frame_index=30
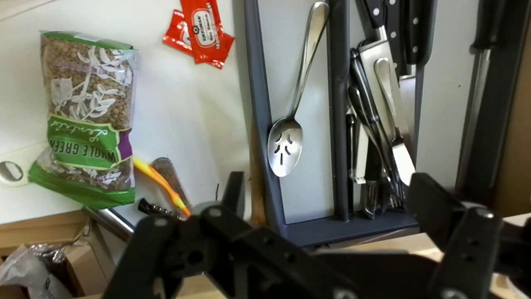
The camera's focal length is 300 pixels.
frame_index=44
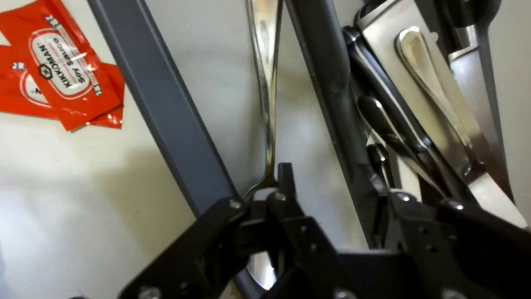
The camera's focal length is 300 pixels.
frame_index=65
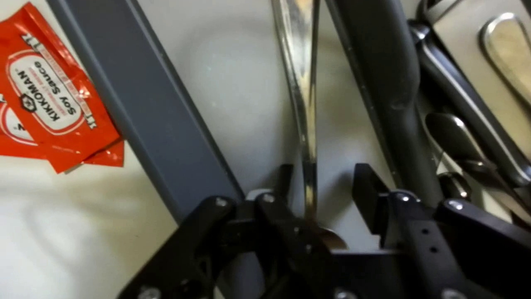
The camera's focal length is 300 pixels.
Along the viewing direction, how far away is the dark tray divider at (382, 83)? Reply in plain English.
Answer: It's about 15.0 centimeters away.
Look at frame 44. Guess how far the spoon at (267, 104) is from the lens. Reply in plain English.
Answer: It's about 21.3 centimeters away.
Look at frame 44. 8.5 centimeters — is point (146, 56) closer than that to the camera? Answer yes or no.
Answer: no
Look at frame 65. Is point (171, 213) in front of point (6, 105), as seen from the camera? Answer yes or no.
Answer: yes
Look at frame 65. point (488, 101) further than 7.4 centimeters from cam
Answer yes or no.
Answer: yes
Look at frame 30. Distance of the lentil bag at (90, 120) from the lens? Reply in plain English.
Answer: The lentil bag at (90, 120) sits about 34.4 centimeters away.
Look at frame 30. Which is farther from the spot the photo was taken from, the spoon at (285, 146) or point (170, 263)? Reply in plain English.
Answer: The spoon at (285, 146) is the more distant one.
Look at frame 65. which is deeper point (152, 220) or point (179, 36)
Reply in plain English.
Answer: That's point (152, 220).
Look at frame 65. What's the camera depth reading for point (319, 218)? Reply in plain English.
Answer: 18.3 centimeters, roughly.
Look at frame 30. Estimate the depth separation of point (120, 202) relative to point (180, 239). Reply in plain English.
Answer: It's 29.9 centimeters deeper.
